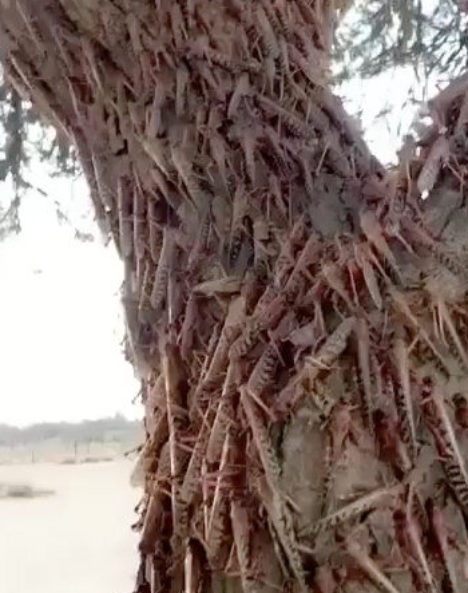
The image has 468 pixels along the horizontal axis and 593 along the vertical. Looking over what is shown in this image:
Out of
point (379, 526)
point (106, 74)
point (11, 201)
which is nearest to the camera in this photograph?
point (379, 526)

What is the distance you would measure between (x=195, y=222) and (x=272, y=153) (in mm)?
77

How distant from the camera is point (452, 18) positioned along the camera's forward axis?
111 cm

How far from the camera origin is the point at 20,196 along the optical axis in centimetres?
105

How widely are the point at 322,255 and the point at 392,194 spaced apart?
0.23 feet

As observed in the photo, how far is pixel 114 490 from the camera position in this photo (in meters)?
1.19

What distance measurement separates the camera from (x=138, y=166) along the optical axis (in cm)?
71

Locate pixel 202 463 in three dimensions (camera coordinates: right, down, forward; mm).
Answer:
(-21, 114, 629)

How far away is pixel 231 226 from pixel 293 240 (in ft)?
0.16

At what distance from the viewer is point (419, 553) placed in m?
0.58

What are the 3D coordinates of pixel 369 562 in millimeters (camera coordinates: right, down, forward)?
(85, 167, 577)

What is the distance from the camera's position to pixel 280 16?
0.74 m

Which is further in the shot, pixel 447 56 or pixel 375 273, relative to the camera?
pixel 447 56

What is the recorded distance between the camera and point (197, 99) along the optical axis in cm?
70

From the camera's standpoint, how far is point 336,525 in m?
0.59

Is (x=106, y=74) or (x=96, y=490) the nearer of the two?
(x=106, y=74)

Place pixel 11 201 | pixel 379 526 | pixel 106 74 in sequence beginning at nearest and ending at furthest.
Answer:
pixel 379 526 < pixel 106 74 < pixel 11 201

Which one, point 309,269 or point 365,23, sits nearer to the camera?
point 309,269

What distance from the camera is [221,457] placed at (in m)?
0.62

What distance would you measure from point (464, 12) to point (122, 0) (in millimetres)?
542

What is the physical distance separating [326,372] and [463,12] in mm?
650

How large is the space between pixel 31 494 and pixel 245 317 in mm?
672

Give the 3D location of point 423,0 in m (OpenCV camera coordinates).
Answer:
(0.24, -0.37, 1.14)
